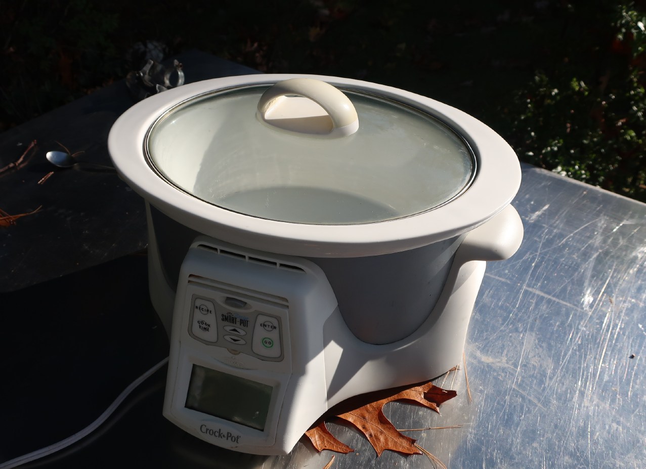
<question>Between the metal spoon at (70, 161) and pixel (402, 332), how far is it (metres)?</question>
<answer>0.496</answer>
<question>For this image, determine the depth of the white appliance body. Report lengths in metres.</question>
<answer>0.609</answer>
<question>Depth reading at the pine needle at (429, 428) (metres)?</question>
<answer>0.695</answer>
